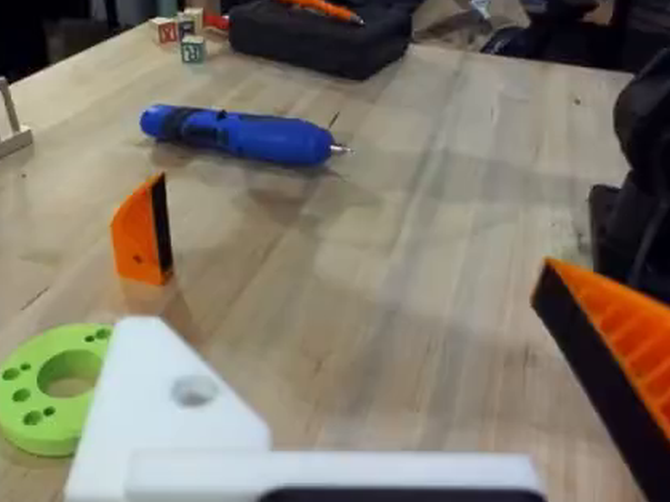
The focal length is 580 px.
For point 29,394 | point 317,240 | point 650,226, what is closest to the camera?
point 29,394

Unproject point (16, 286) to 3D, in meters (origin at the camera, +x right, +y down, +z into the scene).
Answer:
(-0.238, 0.027, 0.413)

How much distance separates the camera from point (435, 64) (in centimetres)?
88.5

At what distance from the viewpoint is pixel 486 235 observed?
1.707 feet

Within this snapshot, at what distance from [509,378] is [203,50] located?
653 mm

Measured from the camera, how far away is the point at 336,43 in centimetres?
79.2

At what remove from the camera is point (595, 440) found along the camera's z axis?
14.05 inches

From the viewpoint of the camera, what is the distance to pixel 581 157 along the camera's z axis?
657mm

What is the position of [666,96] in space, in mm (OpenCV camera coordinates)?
(198, -93, 376)

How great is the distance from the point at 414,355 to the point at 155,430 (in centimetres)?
28.9

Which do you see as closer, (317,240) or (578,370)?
(578,370)

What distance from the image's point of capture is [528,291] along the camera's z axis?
18.16 inches

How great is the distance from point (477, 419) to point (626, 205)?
0.208m

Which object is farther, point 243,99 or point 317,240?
point 243,99

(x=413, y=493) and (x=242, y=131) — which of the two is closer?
(x=413, y=493)

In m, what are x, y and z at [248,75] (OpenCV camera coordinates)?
(-0.121, -0.245, 0.804)

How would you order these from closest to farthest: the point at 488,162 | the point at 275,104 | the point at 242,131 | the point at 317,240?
the point at 317,240
the point at 242,131
the point at 488,162
the point at 275,104

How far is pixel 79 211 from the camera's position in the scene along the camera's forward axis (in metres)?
0.500

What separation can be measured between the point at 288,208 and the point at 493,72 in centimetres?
48.0

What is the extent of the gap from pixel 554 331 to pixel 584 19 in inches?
76.09

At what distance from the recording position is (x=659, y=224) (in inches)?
16.36

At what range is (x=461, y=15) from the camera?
1.606m

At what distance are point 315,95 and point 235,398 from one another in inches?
26.23
